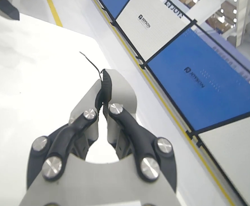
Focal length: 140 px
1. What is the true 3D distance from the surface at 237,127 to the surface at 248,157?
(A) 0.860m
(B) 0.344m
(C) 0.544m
(B) 0.344m
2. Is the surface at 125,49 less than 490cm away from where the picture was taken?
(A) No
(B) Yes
(B) Yes
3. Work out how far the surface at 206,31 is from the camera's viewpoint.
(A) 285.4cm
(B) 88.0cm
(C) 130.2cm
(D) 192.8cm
(D) 192.8cm
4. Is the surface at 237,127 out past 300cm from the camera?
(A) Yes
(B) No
(B) No
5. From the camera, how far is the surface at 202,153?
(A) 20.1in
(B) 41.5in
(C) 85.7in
(C) 85.7in
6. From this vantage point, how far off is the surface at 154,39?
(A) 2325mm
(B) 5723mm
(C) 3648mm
(A) 2325mm
